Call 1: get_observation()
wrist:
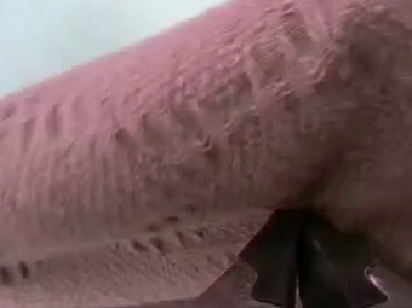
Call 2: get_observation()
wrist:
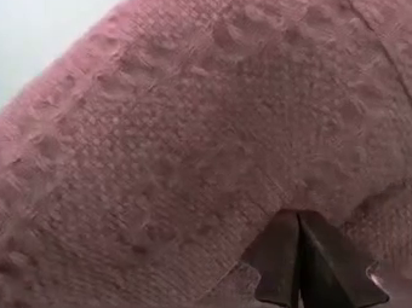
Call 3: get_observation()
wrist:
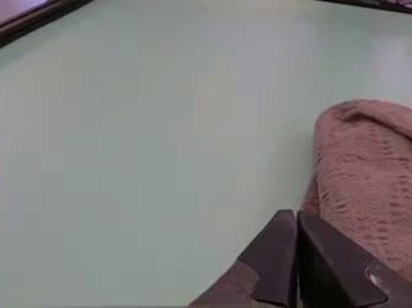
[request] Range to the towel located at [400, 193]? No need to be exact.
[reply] 22 centimetres
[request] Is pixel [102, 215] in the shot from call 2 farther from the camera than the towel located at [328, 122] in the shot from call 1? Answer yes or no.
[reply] yes
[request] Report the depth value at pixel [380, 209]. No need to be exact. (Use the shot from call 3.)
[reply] 21 centimetres
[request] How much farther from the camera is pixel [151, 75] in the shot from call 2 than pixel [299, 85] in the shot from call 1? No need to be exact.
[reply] 2 centimetres
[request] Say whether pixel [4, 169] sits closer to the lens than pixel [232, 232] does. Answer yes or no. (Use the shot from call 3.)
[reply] no
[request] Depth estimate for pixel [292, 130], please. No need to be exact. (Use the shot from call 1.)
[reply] 9 centimetres
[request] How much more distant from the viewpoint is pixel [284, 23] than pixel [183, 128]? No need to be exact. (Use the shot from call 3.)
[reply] 24 centimetres
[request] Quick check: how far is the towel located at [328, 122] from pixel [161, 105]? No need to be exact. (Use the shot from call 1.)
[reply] 4 centimetres
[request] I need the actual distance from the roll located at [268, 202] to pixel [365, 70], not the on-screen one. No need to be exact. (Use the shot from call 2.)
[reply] 4 centimetres
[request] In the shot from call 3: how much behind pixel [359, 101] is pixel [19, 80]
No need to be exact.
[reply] 12 centimetres
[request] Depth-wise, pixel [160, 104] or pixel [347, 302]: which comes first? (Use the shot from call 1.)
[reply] pixel [347, 302]
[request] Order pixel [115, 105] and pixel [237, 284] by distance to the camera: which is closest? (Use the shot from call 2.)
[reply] pixel [237, 284]
